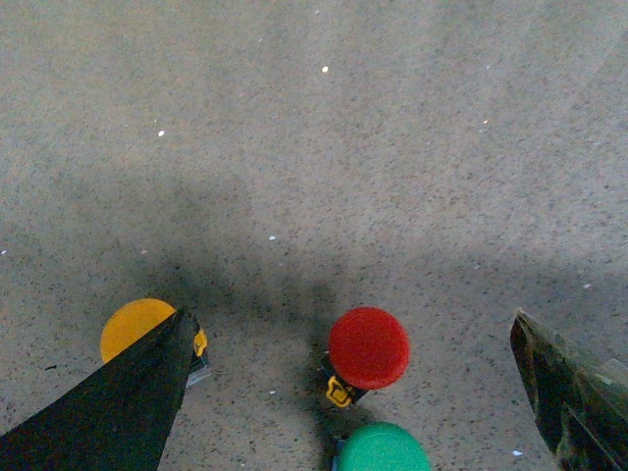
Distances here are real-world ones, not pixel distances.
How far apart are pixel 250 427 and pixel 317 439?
0.128 feet

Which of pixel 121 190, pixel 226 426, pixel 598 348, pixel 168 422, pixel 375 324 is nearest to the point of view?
pixel 168 422

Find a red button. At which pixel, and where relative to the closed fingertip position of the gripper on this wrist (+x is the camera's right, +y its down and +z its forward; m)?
(368, 347), offset (0.015, 0.025, 0.070)

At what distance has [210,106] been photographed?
36.2cm

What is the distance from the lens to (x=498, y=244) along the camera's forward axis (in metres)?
0.285

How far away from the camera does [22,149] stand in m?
0.333

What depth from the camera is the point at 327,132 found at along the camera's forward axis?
0.344 m

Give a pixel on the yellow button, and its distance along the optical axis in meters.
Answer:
(132, 327), 0.182 meters

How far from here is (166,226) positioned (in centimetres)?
29.3

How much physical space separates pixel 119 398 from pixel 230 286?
0.660 ft

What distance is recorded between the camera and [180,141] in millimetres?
338

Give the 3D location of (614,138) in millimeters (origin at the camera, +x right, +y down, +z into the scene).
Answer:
(268, -91, 345)

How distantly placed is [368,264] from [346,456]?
0.483 feet

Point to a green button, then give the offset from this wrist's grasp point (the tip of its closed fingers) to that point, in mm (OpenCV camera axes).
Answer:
(383,450), offset (18, 59, 48)

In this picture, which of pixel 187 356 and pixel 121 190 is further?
pixel 121 190

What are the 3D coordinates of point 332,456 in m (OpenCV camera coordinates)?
(0.010, 0.119, 0.216)

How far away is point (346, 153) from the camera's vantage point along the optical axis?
0.332m

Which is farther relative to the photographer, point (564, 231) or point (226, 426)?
point (564, 231)

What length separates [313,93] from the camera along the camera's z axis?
1.219 feet

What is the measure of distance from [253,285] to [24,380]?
149 mm
